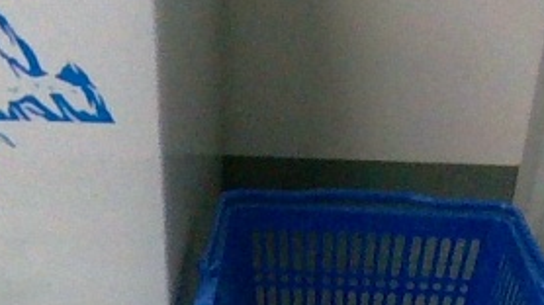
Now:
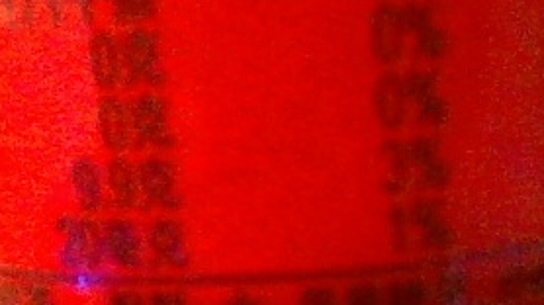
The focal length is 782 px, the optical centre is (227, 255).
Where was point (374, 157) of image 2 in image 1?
out of view
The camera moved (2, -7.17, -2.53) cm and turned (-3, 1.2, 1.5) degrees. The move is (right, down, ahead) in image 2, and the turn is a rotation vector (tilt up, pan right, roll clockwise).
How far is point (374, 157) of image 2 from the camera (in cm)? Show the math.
In image 1: out of view, so can't triangulate
Depth ≈ 5.2 cm
